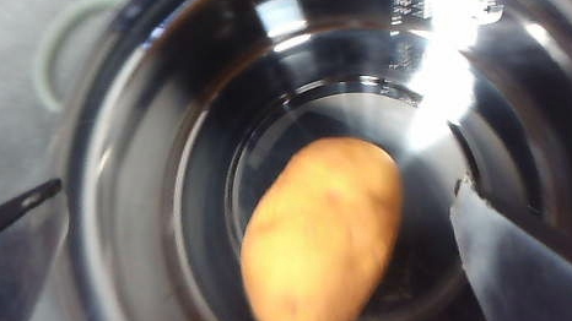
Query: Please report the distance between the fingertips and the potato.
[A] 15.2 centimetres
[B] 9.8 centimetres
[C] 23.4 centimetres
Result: B
